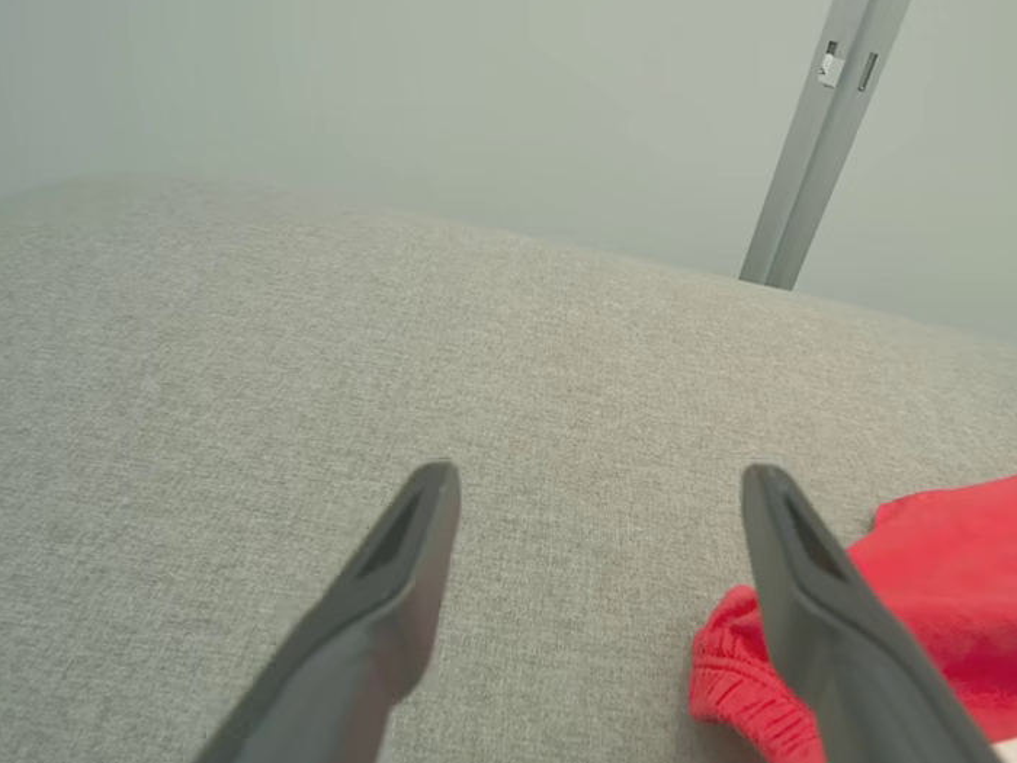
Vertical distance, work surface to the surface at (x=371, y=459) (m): 0.000
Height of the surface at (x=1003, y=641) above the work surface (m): 0.056
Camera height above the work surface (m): 0.181
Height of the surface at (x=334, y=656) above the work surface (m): 0.113
